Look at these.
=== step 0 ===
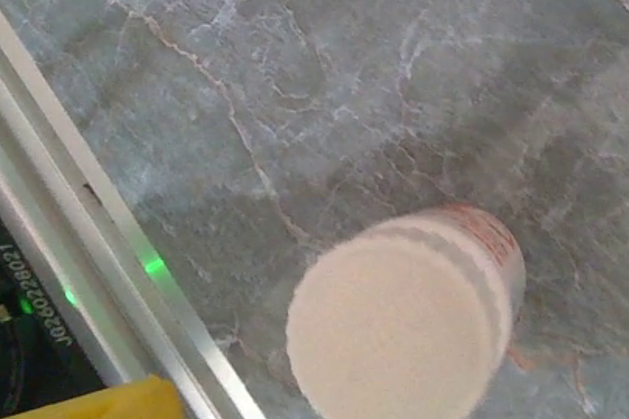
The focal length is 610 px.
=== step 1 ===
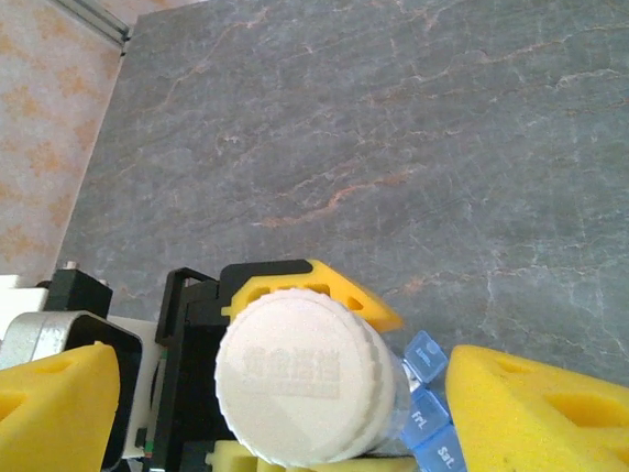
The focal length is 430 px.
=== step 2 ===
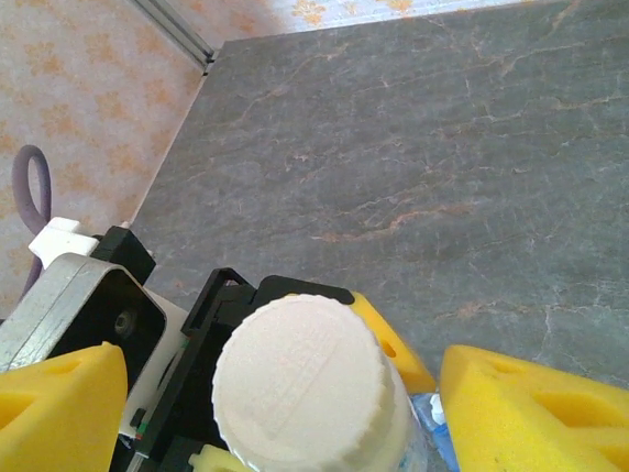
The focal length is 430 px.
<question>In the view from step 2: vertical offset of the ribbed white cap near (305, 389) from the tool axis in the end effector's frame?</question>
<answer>4 millimeters down</answer>
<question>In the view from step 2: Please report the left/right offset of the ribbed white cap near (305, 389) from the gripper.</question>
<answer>5 millimeters right</answer>
